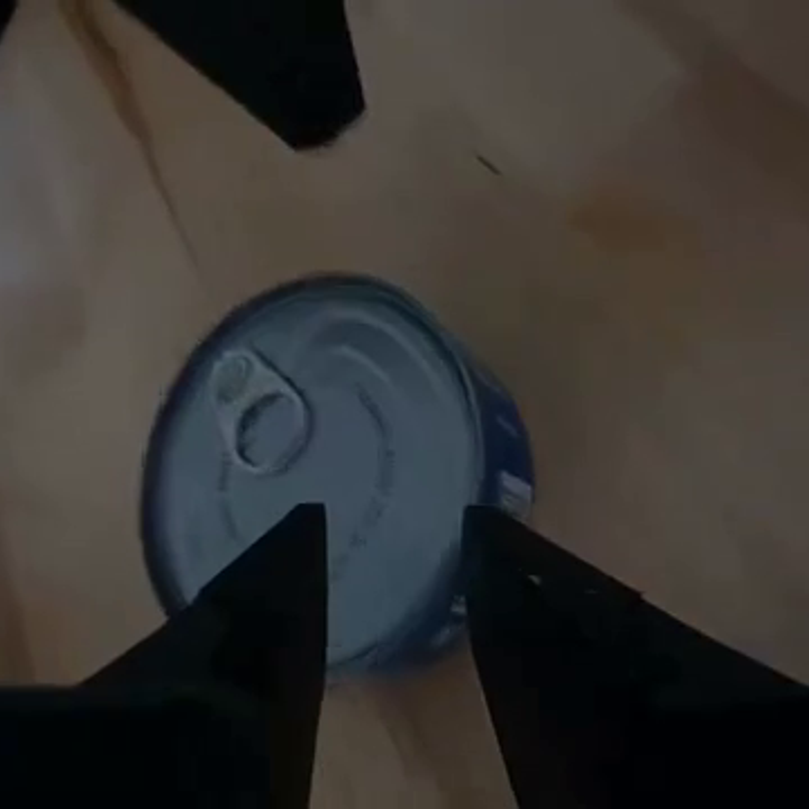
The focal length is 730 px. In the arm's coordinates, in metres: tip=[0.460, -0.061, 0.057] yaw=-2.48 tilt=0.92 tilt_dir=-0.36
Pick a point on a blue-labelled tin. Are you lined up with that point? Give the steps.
Blue-labelled tin: at (333, 407)
Spot straight below the gripper: (534, 581)
Offset right in the picture: about -0.025 m
Offset up in the picture: about 0.032 m
Picture right, in the arm's axes = (cos(yaw), sin(yaw)) = (cos(-2.48), sin(-2.48)) = (-0.789, -0.614)
Picture up, in the arm's axes = (-sin(yaw), cos(yaw)) = (0.614, -0.789)
Move = offset right * picture right + offset up * picture up = -0.025 * (-0.789, -0.614) + 0.032 * (0.614, -0.789) = (0.039, -0.010) m
Target = tip + move = (0.460, -0.061) + (0.039, -0.010) = (0.499, -0.071) m
Distance to move = sqrt(0.039^2 + (-0.010)^2) = 0.040 m
Lined up (within 0.02 m)? 0.040 >= 0.02, so no
